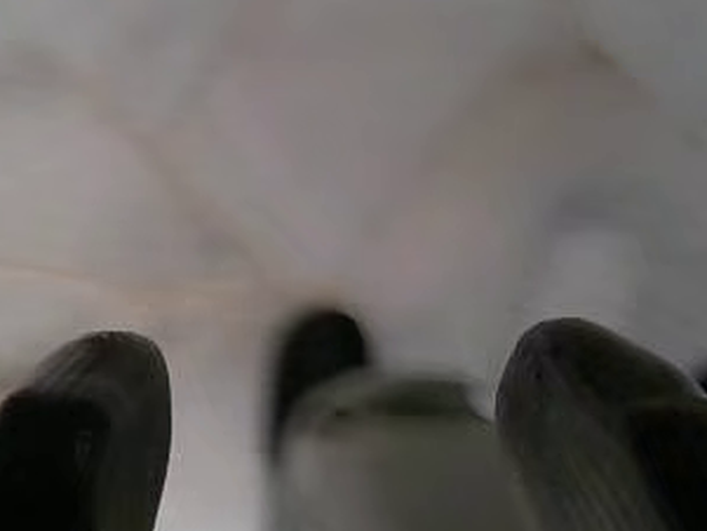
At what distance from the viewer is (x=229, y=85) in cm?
64.0

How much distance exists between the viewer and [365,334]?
0.649 m

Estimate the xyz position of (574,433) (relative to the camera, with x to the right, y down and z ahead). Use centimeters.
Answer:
(1.9, 1.5, 8.4)

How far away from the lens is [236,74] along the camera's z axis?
2.101 ft

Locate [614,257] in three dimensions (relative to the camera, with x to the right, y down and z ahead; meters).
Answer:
(0.176, -0.005, 0.674)

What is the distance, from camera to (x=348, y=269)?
0.648 metres

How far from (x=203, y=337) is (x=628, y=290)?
11.50 inches

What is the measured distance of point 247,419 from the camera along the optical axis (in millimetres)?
640

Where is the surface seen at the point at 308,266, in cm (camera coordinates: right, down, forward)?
(-3.2, 0.2, 64.5)

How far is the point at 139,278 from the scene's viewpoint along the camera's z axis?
63.3 centimetres

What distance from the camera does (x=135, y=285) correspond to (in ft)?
2.074

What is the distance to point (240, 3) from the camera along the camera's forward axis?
641mm

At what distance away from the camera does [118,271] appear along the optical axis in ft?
2.070
